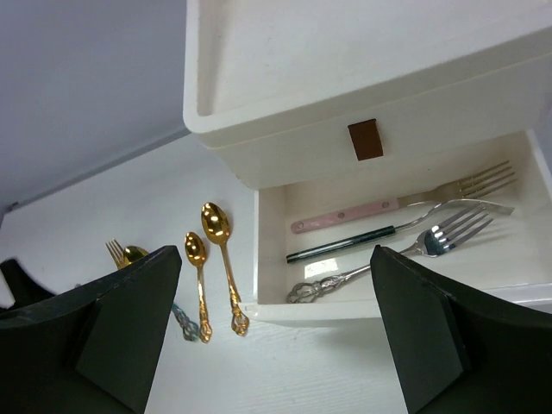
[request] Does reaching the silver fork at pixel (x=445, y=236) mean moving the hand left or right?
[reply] Right.
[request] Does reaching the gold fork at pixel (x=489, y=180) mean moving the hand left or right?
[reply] Right.
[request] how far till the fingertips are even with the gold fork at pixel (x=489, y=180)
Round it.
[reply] 14cm.
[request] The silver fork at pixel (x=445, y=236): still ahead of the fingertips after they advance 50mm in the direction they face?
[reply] Yep.
